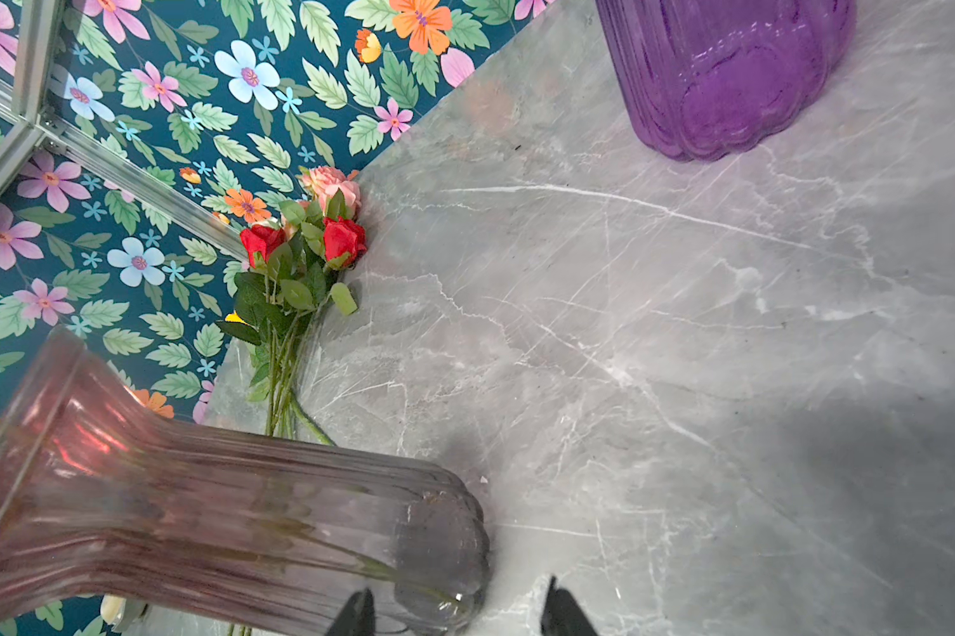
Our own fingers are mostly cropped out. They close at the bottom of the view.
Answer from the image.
(1) Give the distance from the end effector fingertips to the smoky mauve vase at pixel (235, 527).
Solution: ~113 millimeters
